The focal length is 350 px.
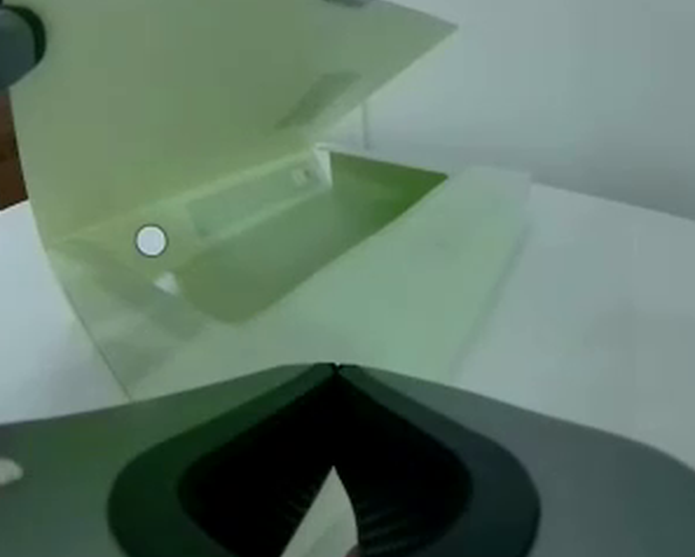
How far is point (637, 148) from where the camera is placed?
383 millimetres

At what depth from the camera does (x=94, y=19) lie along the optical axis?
3.21 inches

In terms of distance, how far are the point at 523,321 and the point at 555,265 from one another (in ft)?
0.278

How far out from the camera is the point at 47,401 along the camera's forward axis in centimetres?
20.3

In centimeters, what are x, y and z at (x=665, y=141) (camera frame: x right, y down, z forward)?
(42.9, -15.6, 35.5)

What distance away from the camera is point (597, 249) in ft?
1.024

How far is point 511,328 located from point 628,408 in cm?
9.6

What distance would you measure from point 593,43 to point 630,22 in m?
0.058

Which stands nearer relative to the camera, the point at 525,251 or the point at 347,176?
the point at 525,251

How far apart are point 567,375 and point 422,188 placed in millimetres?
219

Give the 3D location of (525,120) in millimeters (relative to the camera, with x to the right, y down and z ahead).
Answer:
(267, -222, 454)

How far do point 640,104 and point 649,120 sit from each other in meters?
0.026

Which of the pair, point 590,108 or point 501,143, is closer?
point 590,108

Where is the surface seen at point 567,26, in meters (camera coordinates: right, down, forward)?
(0.304, -0.319, 0.350)

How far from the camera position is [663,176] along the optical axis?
0.380m

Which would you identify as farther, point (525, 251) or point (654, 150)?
point (654, 150)

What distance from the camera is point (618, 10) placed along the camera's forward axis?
0.990 ft

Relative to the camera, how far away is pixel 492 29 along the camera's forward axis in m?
0.407

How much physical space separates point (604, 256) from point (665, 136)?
0.241 meters

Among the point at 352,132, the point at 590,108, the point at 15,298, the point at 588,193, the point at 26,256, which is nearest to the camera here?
the point at 15,298

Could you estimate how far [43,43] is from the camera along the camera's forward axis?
7.5cm

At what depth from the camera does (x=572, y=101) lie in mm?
403

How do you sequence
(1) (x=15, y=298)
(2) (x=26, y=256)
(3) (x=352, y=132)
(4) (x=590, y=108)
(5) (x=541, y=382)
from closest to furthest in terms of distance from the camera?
1. (5) (x=541, y=382)
2. (1) (x=15, y=298)
3. (2) (x=26, y=256)
4. (4) (x=590, y=108)
5. (3) (x=352, y=132)
